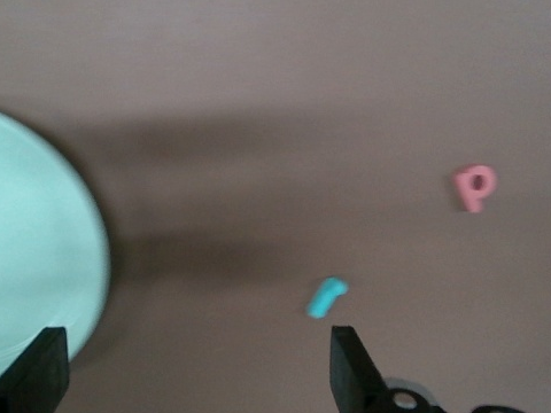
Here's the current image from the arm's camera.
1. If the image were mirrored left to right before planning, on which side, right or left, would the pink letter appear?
left
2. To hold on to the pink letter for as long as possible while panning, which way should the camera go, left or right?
right
